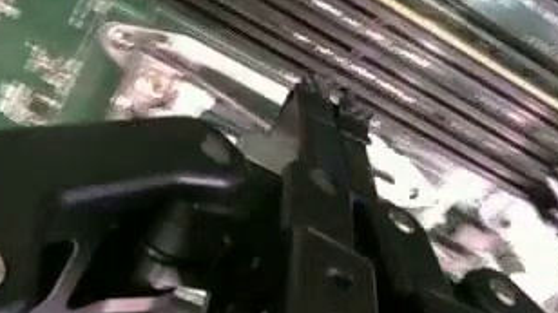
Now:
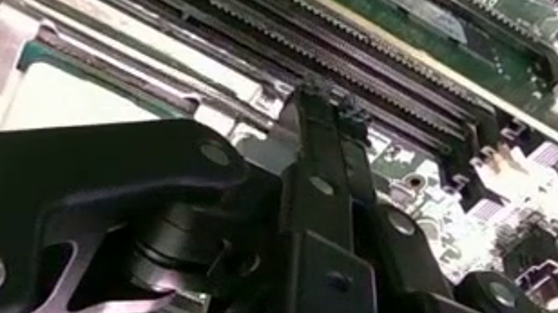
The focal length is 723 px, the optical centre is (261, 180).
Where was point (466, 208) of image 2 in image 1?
out of view
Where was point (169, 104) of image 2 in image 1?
hidden
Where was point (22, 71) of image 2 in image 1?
hidden
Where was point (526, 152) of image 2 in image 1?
out of view
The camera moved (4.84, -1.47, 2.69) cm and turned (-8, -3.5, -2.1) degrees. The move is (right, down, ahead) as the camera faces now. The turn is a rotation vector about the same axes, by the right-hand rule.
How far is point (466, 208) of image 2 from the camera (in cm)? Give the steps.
Match in image 1: out of view, so can't triangulate
Depth by eye ≈ 16.6 cm
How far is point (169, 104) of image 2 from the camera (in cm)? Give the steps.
Match in image 1: hidden, so can't triangulate
Depth by eye ≈ 17.0 cm
